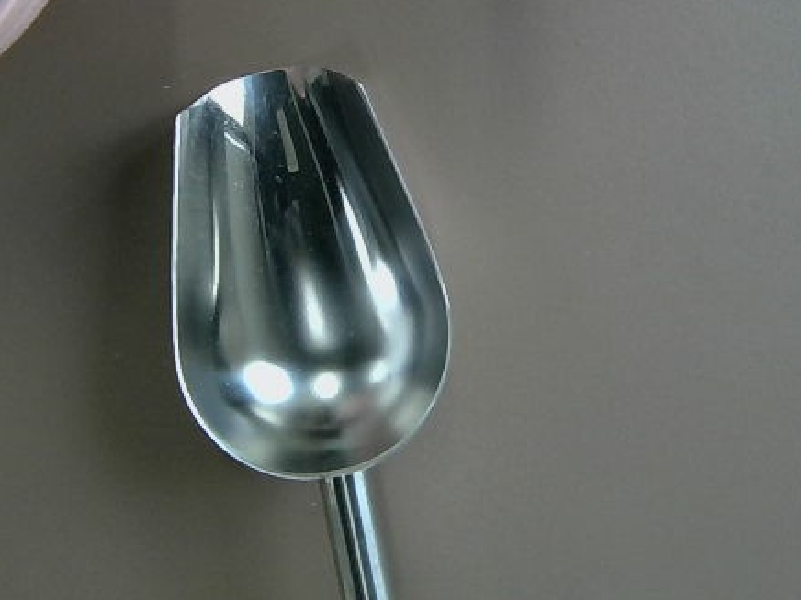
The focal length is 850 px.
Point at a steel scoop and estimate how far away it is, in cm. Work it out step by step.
Pixel: (309, 296)
Endpoints: (175, 343), (447, 343)
Size in the image = 447 - 175 = 272 px
Actual size ~ 9.8 cm
Distance from the camera = focal length * actual size / size in the image = 850 * 9.8 / 272 = 30.6 cm
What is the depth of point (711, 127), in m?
0.342
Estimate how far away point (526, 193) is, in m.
0.341
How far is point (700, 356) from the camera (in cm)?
34.9
